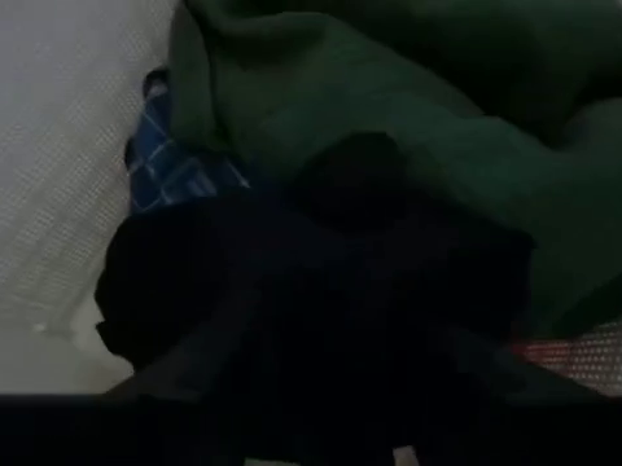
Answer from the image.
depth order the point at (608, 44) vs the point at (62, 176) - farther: point at (62, 176)
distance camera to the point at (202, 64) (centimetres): 19.3
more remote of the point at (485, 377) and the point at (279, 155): point at (279, 155)
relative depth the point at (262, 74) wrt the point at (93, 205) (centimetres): -6.6
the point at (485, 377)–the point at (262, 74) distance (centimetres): 15.3
